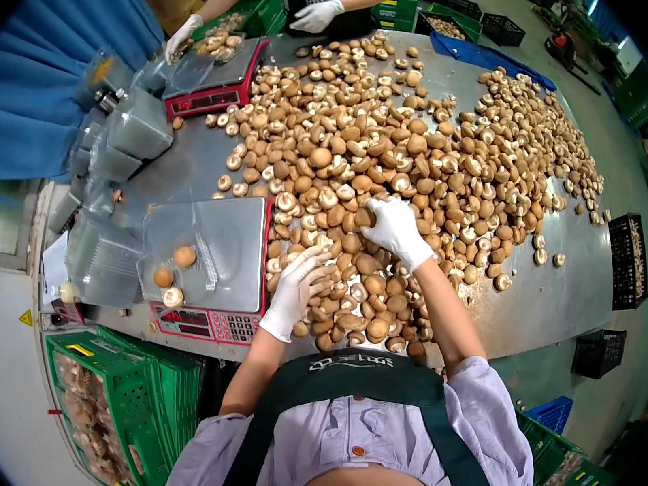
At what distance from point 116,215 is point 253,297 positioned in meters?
0.62

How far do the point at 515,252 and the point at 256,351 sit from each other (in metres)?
0.63

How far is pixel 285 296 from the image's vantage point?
0.36 m

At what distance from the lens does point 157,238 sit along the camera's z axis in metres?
0.46

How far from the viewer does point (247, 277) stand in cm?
43.4

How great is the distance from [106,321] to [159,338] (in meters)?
0.27

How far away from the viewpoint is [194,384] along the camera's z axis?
61.8 cm

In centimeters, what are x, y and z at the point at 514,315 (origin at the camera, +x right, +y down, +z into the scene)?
(47.4, 17.3, 46.1)

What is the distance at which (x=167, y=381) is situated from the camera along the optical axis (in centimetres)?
51.6

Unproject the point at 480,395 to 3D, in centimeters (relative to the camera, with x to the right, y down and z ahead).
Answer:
(19.8, 18.7, 22.1)

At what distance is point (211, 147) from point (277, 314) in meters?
0.53

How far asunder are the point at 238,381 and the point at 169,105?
790 millimetres

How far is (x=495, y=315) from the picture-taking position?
47.0 cm

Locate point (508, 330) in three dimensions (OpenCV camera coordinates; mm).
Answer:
(451, 207, 455)

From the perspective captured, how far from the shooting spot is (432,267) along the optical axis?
1.218 feet

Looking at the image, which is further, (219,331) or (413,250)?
(219,331)

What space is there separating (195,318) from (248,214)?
0.26 meters

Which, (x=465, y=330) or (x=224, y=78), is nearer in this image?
(x=465, y=330)

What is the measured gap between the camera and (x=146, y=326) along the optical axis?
52.9 cm

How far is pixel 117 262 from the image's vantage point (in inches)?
15.48

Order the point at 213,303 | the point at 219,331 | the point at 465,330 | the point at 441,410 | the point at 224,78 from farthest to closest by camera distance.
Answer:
the point at 224,78 > the point at 219,331 > the point at 213,303 > the point at 465,330 > the point at 441,410

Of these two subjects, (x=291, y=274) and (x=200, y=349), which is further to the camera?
(x=200, y=349)

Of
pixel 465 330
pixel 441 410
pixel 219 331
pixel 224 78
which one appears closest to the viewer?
pixel 441 410
